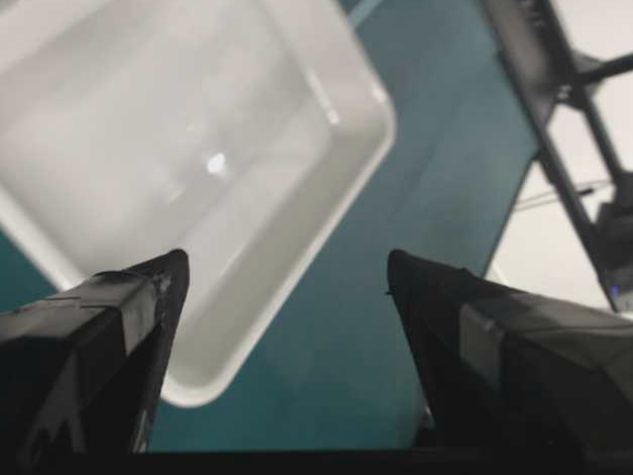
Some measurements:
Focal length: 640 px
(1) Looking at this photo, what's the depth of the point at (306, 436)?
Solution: Seen from the camera, the point at (306, 436) lies at a depth of 17.0 in.
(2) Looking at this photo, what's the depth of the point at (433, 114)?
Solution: Seen from the camera, the point at (433, 114) lies at a depth of 23.5 in.
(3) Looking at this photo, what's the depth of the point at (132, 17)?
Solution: Seen from the camera, the point at (132, 17) lies at a depth of 14.6 in.
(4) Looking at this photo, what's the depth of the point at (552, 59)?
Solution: Seen from the camera, the point at (552, 59) lies at a depth of 32.6 in.
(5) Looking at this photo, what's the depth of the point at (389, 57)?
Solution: Seen from the camera, the point at (389, 57) lies at a depth of 21.8 in.
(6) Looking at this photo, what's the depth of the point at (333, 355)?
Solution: Seen from the camera, the point at (333, 355) lies at a depth of 18.2 in.
